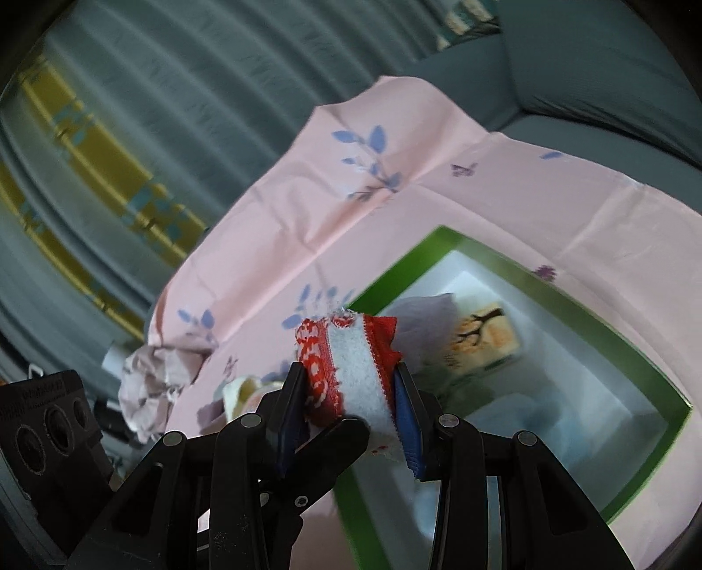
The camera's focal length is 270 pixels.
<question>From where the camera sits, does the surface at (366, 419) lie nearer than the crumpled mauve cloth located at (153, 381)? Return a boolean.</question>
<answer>True</answer>
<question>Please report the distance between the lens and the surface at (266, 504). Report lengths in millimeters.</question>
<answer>Depth: 67 millimeters.</answer>
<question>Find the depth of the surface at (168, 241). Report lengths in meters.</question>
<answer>It's roughly 0.892 meters from the lens.</answer>
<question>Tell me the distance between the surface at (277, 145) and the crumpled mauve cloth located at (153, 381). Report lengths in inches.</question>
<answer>approx 35.0 inches</answer>
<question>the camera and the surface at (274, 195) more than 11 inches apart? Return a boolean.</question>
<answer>True</answer>
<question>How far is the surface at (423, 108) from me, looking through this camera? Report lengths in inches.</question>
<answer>Roughly 18.0 inches from the viewpoint.</answer>
